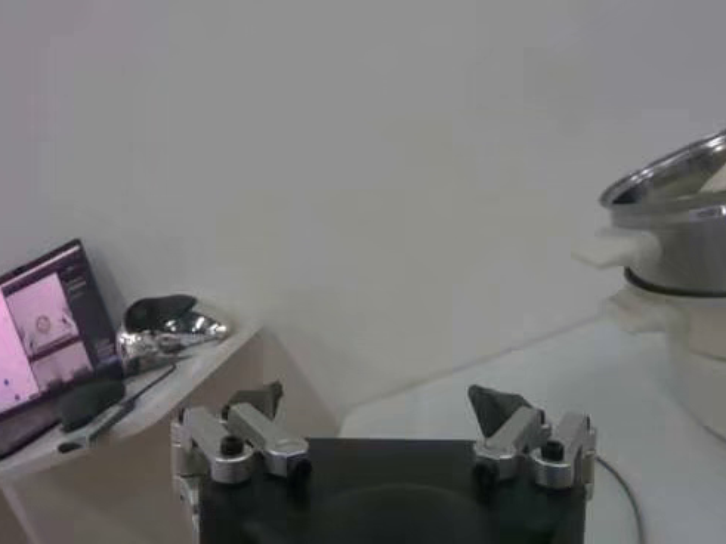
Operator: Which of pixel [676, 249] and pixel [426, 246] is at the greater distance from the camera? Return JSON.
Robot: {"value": "pixel [426, 246]"}
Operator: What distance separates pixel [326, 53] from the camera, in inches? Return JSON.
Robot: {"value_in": 28.7}
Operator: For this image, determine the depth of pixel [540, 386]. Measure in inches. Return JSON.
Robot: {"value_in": 24.7}
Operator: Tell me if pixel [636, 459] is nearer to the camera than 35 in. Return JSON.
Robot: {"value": true}
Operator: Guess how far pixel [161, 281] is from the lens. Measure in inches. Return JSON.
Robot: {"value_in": 33.7}
